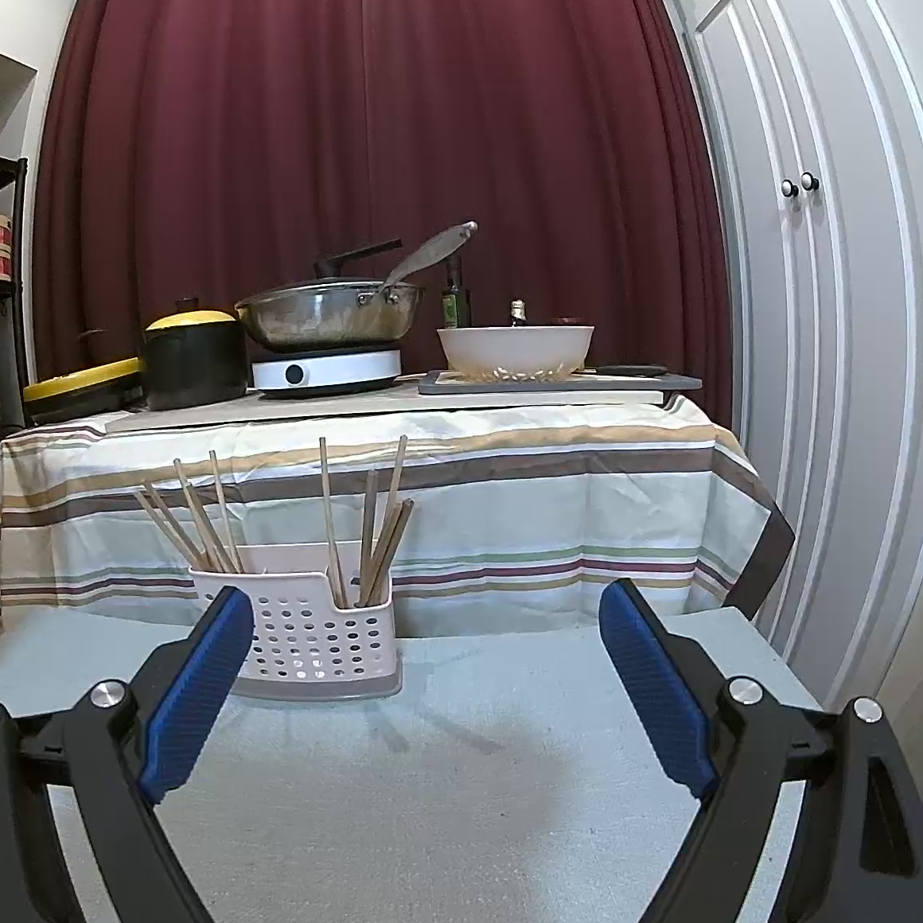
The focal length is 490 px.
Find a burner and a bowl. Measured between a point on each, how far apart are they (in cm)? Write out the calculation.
Burner: at (343, 371), depth: about 70.3 cm
Bowl: at (480, 353), depth: about 64.3 cm
Difference in the image plane: about 19.6 cm
Depth difference = 70.3 - 64.3 = 6.0 cm
Distance = sqrt(difference in the image plane^2 + depth difference^2) = sqrt(19.6^2 + 6.0^2) = 20.5 cm
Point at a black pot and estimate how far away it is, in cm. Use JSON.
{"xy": [192, 353], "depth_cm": 75.9}
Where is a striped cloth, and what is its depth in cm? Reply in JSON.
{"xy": [542, 504], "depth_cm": 58.2}
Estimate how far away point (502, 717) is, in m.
0.39
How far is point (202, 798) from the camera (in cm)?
29.6
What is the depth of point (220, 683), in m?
0.09
